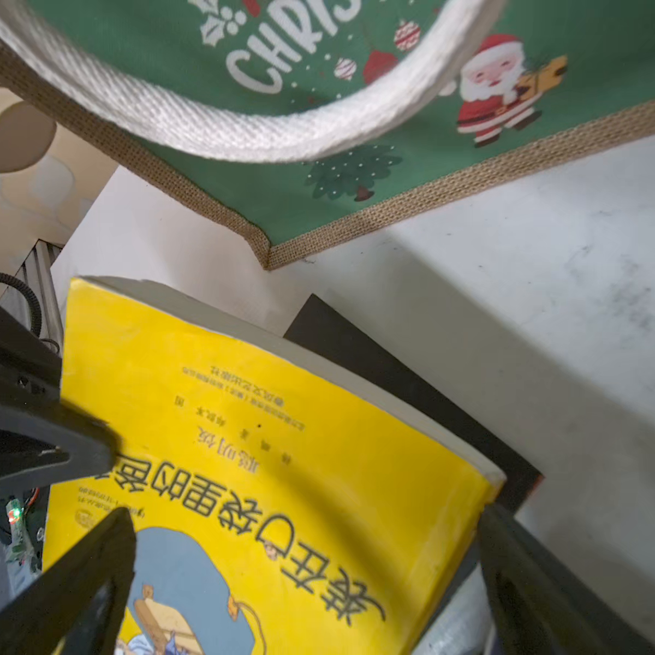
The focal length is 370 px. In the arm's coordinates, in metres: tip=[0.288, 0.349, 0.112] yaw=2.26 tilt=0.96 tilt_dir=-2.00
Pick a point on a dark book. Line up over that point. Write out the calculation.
Dark book: pixel (319, 331)
Spot straight below the gripper: (346, 519)
Gap right in the picture ≈ -0.044 m
Gap up in the picture ≈ 0.088 m
Picture right, in the arm's axes = (cos(yaw), sin(yaw)) = (cos(2.26), sin(2.26)) = (-0.636, 0.772)
Picture up, in the arm's axes = (-sin(yaw), cos(yaw)) = (-0.772, -0.636)
Move = gap right × picture right + gap up × picture up = -0.044 × (-0.636, 0.772) + 0.088 × (-0.772, -0.636) = (-0.040, -0.090) m
Target = tip + move = (0.288, 0.349) + (-0.040, -0.090) = (0.248, 0.259) m
Distance to move = √((-0.040)² + (-0.090)²) = 0.098 m
Lined up before the move (within 0.02 m)? 0.098 ≥ 0.02, so no
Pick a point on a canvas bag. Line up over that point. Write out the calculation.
Canvas bag: pixel (581, 76)
Spot straight below the gripper: (346, 519)
Gap right in the picture ≈ 0.099 m
Gap up in the picture ≈ 0.164 m
Picture right, in the arm's axes = (cos(yaw), sin(yaw)) = (cos(2.26), sin(2.26)) = (-0.636, 0.772)
Picture up, in the arm's axes = (-sin(yaw), cos(yaw)) = (-0.772, -0.636)
Move = gap right × picture right + gap up × picture up = 0.099 × (-0.636, 0.772) + 0.164 × (-0.772, -0.636) = (-0.190, -0.028) m
Target = tip + move = (0.288, 0.349) + (-0.190, -0.028) = (0.098, 0.321) m
Distance to move = √((-0.190)² + (-0.028)²) = 0.192 m
Lined up before the move (within 0.02 m)? 0.192 ≥ 0.02, so no
